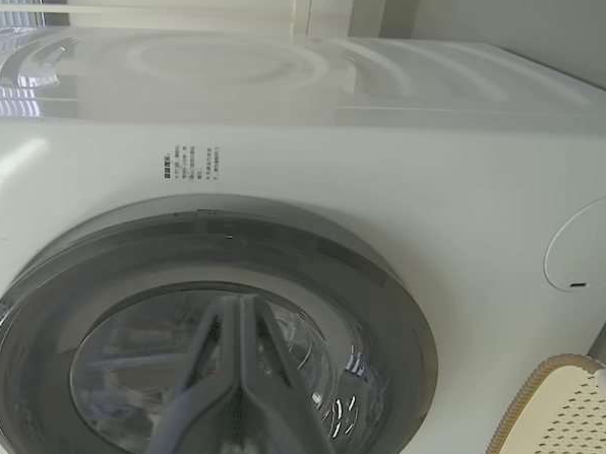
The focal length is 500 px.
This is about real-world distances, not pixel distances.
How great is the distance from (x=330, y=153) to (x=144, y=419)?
14.94 inches

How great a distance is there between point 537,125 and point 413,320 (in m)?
0.192

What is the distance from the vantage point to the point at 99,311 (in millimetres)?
424

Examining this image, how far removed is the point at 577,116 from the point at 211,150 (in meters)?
0.324

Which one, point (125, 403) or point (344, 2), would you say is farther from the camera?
point (344, 2)

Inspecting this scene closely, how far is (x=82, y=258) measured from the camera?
0.366 meters

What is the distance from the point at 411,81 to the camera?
529mm

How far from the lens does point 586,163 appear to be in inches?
17.29

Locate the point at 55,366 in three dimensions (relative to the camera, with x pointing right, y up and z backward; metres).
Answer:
(-0.239, -0.137, -0.453)

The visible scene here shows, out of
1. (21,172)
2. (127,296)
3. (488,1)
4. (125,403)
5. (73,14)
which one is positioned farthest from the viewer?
(73,14)

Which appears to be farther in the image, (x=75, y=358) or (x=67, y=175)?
(x=75, y=358)

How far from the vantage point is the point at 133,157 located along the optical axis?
369 mm

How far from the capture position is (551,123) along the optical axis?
1.482ft

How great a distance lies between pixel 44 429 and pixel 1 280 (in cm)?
17.8

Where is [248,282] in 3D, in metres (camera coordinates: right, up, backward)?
(-0.046, -0.048, -0.423)

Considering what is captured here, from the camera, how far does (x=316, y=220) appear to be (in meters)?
0.414

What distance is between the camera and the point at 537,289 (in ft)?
1.663

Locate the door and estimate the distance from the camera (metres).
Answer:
(387, 344), 0.461 metres
